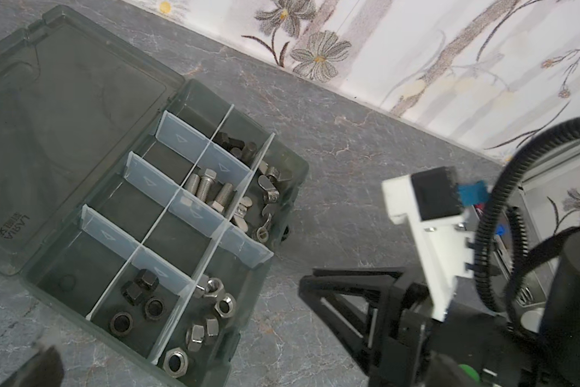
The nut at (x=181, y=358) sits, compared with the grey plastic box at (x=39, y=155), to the right in the photo.
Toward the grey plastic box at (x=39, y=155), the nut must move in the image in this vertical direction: up.
